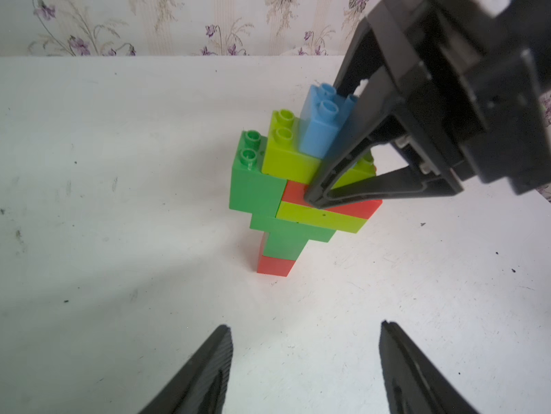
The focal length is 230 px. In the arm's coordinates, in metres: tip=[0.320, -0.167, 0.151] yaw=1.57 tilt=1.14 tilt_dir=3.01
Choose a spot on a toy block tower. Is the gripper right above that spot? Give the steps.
Toy block tower: pixel (277, 160)
Where the gripper would land: (266, 366)
Offset right in the picture ≈ -0.022 m (measured in the arm's xy plane; from this camera angle, the point appears right of the landing spot)
Offset up in the picture ≈ 0.070 m
Picture right, in the arm's axes = (cos(yaw), sin(yaw)) = (cos(1.57), sin(1.57)) = (0.001, 1.000)
Picture up, in the arm's axes = (-sin(yaw), cos(yaw)) = (-1.000, 0.001)
Move = offset right × picture right + offset up × picture up = -0.022 × (0.001, 1.000) + 0.070 × (-1.000, 0.001) = (-0.070, -0.022) m
Goal = tip + move = (0.320, -0.167) + (-0.070, -0.022) = (0.250, -0.189) m
Length of the move = √((-0.070)² + (-0.022)²) = 0.073 m
Lined up (within 0.02 m)? 0.073 ≥ 0.02, so no
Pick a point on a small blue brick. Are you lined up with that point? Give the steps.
Small blue brick: pixel (325, 109)
Where the gripper would land: (266, 366)
Offset right in the picture ≈ -0.006 m (measured in the arm's xy plane; from this camera angle, the point appears right of the landing spot)
Offset up in the picture ≈ 0.076 m
Picture right, in the arm's axes = (cos(yaw), sin(yaw)) = (cos(1.57), sin(1.57)) = (0.001, 1.000)
Picture up, in the arm's axes = (-sin(yaw), cos(yaw)) = (-1.000, 0.001)
Move = offset right × picture right + offset up × picture up = -0.006 × (0.001, 1.000) + 0.076 × (-1.000, 0.001) = (-0.076, -0.006) m
Goal = tip + move = (0.320, -0.167) + (-0.076, -0.006) = (0.244, -0.173) m
Length of the move = √((-0.076)² + (-0.006)²) = 0.076 m
Lined up (within 0.02 m)? 0.076 ≥ 0.02, so no
